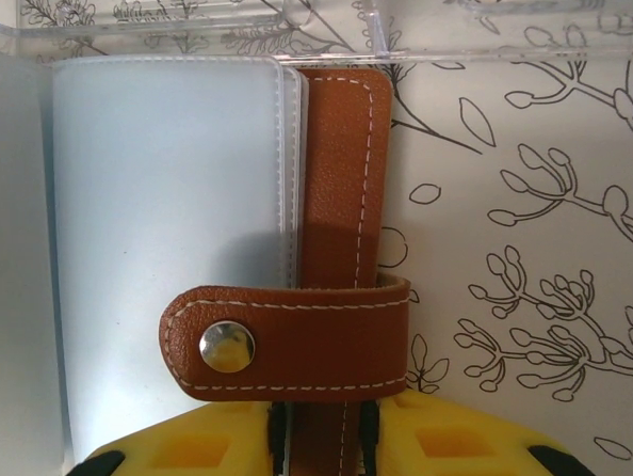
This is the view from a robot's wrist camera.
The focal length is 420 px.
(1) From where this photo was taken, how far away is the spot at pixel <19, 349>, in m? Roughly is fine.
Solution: about 0.09 metres
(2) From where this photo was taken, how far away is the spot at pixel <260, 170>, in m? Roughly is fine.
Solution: about 0.08 metres
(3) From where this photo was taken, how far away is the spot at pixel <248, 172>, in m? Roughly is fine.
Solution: about 0.08 metres
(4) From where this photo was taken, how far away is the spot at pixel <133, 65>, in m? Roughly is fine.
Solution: about 0.08 metres
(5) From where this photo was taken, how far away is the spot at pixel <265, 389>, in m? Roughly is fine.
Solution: about 0.07 metres
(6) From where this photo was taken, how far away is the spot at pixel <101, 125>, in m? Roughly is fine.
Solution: about 0.08 metres
